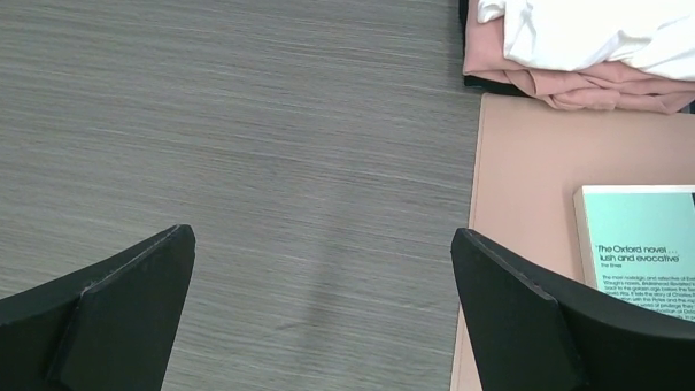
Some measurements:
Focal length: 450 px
As the wrist camera sees it, which direction, left or right, takes the gripper away from contact with the teal-covered book seen at (643, 239)? left
Is the pale pink t-shirt seen at (580, 83) most distant from the left or right edge of the photo? left
A person stands in front of the camera, facing it. Which of their hands, left or right, is nearer to the pale pink t-shirt seen at (580, 83)? left
